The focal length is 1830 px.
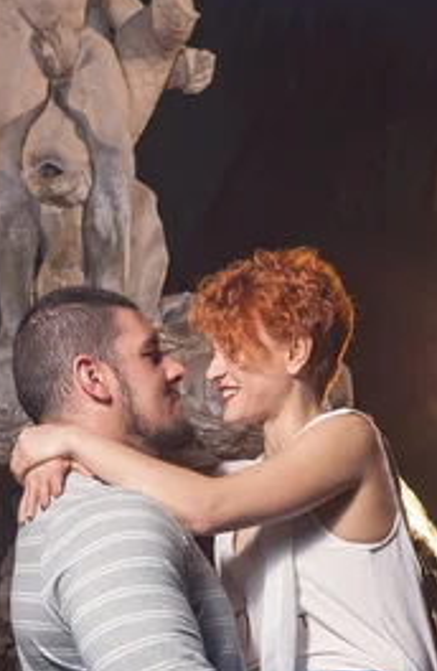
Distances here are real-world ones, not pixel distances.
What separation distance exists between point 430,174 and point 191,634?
9320mm

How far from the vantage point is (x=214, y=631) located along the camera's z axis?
1896 millimetres

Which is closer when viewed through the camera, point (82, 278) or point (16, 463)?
point (16, 463)

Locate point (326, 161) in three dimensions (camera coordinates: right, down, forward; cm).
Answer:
(68, -110, 1172)

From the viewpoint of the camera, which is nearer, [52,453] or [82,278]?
[52,453]

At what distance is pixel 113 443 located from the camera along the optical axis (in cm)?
202

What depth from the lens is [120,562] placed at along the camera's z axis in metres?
1.78

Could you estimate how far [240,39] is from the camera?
1254 centimetres

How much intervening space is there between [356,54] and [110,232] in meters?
6.77

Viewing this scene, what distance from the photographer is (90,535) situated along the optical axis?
71.8 inches

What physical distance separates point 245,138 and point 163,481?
10117 millimetres

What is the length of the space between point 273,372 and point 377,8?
35.9 ft

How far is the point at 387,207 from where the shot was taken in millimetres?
10885

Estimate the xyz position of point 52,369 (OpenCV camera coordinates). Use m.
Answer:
(-0.19, 0.04, 2.10)

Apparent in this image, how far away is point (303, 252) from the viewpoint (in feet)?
7.61

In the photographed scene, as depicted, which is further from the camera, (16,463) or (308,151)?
(308,151)

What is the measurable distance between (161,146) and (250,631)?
10116 mm

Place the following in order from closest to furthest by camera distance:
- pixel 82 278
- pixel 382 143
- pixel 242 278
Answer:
pixel 242 278 < pixel 82 278 < pixel 382 143

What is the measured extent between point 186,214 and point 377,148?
130 cm

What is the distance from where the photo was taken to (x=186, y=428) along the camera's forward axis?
219cm

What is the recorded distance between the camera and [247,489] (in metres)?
2.05

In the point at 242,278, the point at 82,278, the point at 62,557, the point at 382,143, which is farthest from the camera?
the point at 382,143

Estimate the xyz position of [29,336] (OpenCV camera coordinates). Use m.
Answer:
(-0.22, 0.00, 2.11)
